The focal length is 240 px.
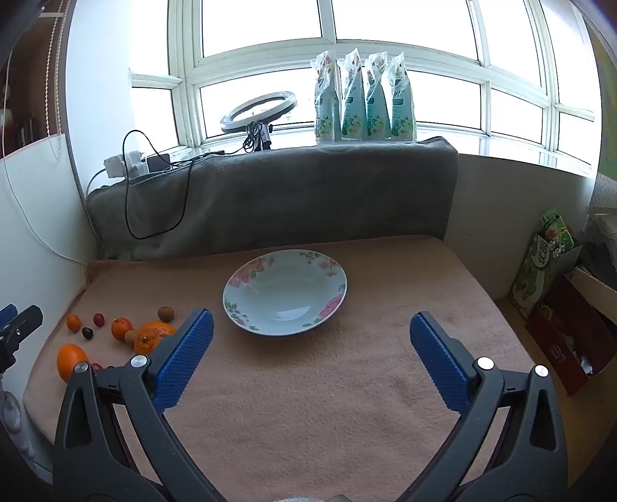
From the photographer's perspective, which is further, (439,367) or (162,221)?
(162,221)

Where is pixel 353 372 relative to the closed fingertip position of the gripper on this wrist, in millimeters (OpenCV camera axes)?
(47, 104, 101)

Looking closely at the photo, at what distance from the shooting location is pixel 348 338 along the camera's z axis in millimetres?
277

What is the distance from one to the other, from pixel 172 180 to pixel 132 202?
0.352 ft

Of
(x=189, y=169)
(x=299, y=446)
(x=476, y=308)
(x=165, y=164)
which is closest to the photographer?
(x=299, y=446)

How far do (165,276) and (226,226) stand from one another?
6.86 inches

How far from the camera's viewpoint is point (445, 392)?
0.216ft

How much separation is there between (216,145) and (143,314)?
36.43 inches

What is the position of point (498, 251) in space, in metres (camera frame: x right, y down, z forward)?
(0.498, 0.019, 0.481)

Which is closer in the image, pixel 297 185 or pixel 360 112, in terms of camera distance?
pixel 297 185

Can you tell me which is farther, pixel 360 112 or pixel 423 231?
pixel 360 112

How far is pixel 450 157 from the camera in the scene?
356 millimetres

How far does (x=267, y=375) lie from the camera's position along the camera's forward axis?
0.239 m

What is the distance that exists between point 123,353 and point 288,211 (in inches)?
14.61

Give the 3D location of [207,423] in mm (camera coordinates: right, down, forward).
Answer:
(-109, 189, 181)

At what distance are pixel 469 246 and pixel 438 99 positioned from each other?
3.147ft

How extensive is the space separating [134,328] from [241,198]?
294 millimetres

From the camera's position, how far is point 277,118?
577mm

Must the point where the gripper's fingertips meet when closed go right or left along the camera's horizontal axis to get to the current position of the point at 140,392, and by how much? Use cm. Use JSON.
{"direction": "left", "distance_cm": 5.3}

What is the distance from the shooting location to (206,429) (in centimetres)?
17.4

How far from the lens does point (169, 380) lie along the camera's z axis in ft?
0.209

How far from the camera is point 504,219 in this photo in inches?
17.04

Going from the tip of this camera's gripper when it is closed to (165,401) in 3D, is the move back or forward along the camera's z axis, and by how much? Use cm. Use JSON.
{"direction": "back", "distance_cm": 7.1}

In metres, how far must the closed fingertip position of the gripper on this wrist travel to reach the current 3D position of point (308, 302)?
0.208

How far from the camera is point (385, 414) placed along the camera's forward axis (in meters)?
0.181

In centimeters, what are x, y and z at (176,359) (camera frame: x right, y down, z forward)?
(-5.0, 4.3, 7.1)

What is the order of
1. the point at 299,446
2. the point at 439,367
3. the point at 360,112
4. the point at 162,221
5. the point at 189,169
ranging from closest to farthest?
the point at 439,367 → the point at 299,446 → the point at 189,169 → the point at 162,221 → the point at 360,112
